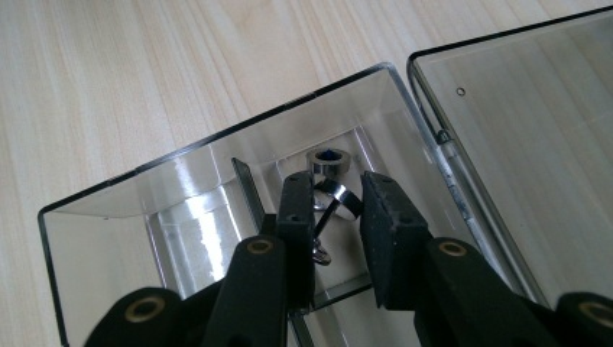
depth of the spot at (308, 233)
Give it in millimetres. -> The spot at (308, 233) sits 74 millimetres from the camera.
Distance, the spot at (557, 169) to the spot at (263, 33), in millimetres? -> From the spot at (557, 169) to the spot at (263, 33) it is 144 millimetres.
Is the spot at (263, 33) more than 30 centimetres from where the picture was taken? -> No.
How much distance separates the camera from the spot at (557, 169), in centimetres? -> The depth of the spot at (557, 169) is 12.7 centimetres.
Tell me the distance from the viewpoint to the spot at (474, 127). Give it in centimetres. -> From where the picture was taken, the spot at (474, 127) is about 13.5 centimetres away.
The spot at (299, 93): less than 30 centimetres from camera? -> Yes.
